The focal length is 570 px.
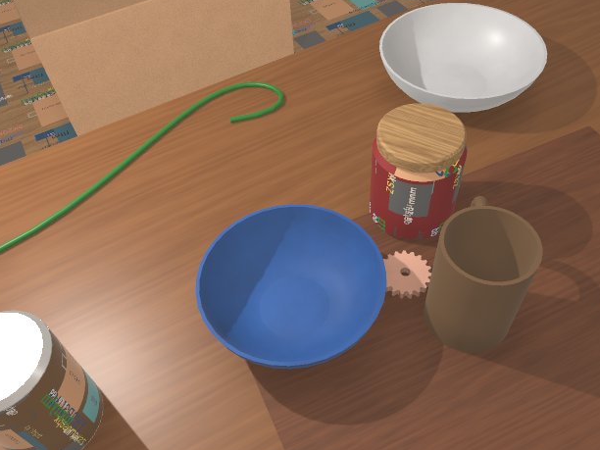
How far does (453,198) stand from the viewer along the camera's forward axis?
50.5cm

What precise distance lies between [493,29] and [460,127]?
27.8cm

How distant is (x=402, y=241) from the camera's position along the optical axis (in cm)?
53.5

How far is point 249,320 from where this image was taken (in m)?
0.487

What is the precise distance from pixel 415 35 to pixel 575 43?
0.207m

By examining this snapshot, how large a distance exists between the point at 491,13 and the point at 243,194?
0.376 m

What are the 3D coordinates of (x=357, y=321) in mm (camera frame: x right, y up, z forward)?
(47, -79, 465)

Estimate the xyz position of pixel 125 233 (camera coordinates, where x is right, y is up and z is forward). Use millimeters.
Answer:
(-173, -9, 563)

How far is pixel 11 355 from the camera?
0.363 m

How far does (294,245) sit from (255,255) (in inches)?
1.46

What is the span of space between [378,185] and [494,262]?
0.117 metres

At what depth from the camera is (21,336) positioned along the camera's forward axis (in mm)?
371

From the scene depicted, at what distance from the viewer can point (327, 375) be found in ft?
1.499

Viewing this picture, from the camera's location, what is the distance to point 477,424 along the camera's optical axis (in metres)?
0.425

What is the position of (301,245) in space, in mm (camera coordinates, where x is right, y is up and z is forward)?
(1, -19, 519)

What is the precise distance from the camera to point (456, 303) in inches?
16.39

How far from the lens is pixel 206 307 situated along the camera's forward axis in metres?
0.458
